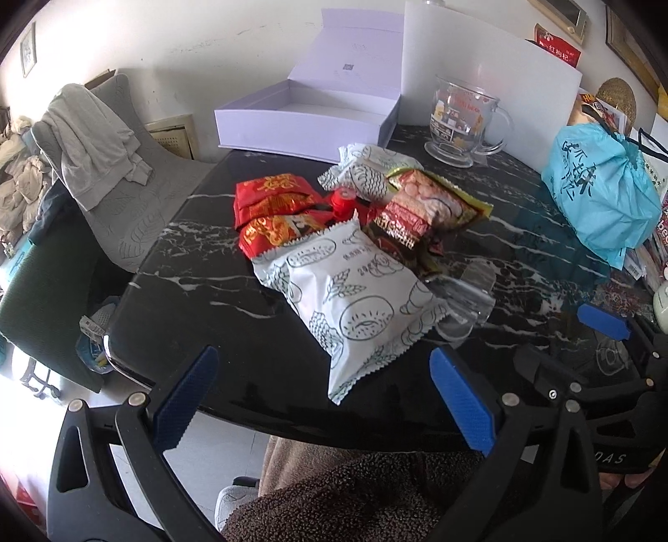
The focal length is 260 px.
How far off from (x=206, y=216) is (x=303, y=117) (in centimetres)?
15.1

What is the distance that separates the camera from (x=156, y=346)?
14.7 cm

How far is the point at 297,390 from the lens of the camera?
0.138m

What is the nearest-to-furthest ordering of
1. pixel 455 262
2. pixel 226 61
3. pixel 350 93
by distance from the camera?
pixel 455 262 → pixel 350 93 → pixel 226 61

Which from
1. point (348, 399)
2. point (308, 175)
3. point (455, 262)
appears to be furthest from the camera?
point (308, 175)

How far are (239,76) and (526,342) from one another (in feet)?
3.010

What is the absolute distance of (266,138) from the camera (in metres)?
0.289

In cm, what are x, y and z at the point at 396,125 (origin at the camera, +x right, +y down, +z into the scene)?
(12.3, -24.9, 38.8)

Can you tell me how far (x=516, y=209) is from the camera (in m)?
0.258

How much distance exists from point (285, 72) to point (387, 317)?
0.783 metres

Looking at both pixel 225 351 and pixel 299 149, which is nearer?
pixel 225 351

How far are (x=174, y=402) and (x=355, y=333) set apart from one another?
3.24 inches

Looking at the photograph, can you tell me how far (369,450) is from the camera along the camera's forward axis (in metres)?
0.121

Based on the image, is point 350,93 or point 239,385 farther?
point 350,93

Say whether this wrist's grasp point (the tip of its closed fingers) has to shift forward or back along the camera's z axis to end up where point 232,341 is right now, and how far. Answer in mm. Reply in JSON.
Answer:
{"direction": "forward", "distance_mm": 24}

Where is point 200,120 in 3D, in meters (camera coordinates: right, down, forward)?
(-0.461, -0.539, 0.746)

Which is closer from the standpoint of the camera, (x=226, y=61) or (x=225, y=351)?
(x=225, y=351)

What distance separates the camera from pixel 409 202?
152 mm

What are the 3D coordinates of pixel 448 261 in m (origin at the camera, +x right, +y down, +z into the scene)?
(0.103, -0.005, 0.200)

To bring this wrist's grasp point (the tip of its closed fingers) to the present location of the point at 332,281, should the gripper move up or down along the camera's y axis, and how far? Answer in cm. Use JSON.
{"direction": "up", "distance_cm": 2.8}

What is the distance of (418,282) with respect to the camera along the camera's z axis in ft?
0.451

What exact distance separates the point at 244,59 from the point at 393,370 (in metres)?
0.866

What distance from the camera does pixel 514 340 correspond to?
0.154 m

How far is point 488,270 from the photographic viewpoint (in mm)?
190

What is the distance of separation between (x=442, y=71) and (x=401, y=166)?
0.296 m

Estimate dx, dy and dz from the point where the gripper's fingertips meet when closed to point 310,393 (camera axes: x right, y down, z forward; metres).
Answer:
(-0.009, 0.039, 0.006)

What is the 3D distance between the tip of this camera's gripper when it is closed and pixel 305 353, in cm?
3.1
